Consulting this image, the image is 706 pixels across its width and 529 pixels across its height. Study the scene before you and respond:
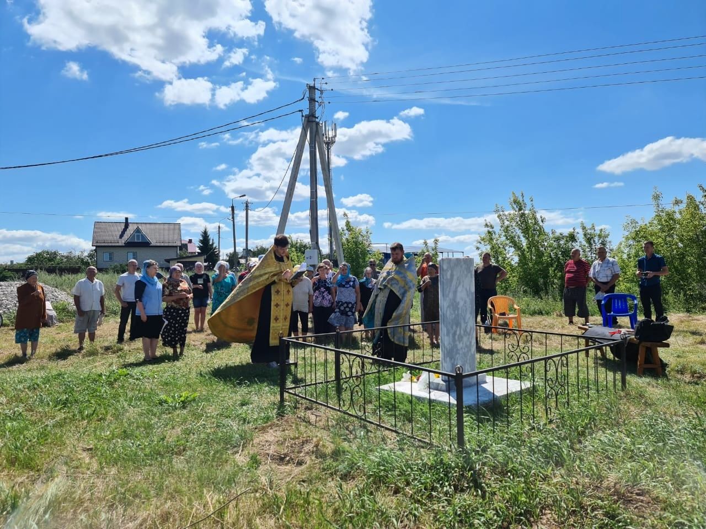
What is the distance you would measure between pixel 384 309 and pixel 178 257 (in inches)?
2012

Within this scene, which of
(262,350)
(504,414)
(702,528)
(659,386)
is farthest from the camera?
(262,350)

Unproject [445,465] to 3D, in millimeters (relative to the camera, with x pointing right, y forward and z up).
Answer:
(606, 3299, -1315)

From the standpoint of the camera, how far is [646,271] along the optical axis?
9.61 m

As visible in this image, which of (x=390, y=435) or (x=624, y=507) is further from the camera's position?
(x=390, y=435)

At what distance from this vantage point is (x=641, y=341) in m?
6.24

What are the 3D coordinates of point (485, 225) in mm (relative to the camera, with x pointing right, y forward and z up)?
(5008, 19094, 1489)

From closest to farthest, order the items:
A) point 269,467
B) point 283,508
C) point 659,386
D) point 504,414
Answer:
point 283,508 → point 269,467 → point 504,414 → point 659,386

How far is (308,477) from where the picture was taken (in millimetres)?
3469

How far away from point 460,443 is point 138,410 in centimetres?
328

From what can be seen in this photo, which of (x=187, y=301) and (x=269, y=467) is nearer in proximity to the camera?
(x=269, y=467)

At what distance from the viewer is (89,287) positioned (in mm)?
9383

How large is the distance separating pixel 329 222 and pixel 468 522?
15977 mm

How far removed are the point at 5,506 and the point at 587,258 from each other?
692 inches

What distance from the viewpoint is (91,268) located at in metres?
9.11

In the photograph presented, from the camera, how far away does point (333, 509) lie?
299 centimetres

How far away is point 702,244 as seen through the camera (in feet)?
46.8

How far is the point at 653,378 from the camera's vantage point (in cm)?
600

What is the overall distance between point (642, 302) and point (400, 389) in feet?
23.0

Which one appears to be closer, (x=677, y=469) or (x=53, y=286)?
(x=677, y=469)

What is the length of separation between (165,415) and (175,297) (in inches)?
140

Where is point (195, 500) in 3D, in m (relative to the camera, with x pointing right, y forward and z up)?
(-0.98, 3.15, -1.47)

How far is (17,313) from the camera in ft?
28.0
